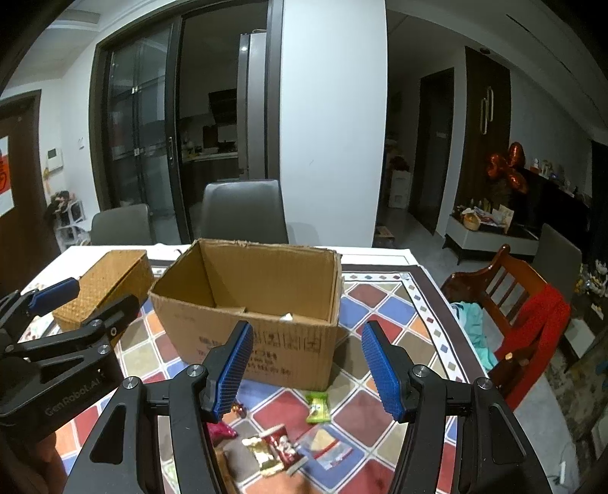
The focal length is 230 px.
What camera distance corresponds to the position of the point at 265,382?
0.992ft

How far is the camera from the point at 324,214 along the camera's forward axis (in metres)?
1.417

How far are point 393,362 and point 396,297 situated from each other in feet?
1.411

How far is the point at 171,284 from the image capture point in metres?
0.295

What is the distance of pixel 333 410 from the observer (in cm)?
27.2

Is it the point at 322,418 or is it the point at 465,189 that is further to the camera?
the point at 465,189

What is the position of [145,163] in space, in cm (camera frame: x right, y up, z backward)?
(-120.5, 73.0, -132.4)

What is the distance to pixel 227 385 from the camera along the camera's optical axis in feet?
0.255

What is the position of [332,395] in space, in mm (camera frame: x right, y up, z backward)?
(35, -190, -294)

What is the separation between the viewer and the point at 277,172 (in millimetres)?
1281

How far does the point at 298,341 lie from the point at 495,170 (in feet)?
8.638

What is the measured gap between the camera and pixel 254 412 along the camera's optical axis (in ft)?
0.868

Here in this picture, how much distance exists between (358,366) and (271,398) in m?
0.142

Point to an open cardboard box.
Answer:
[258,342]

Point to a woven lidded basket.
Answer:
(105, 282)

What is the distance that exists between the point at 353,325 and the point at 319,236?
1.118 m

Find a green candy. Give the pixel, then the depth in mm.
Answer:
(318, 407), 265 mm

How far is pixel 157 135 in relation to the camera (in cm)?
122.6

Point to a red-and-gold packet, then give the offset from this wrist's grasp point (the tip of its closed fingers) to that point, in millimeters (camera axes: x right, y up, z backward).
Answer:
(276, 448), offset (-38, -184, -81)

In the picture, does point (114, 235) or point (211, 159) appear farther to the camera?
point (211, 159)

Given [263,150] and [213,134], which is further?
[213,134]
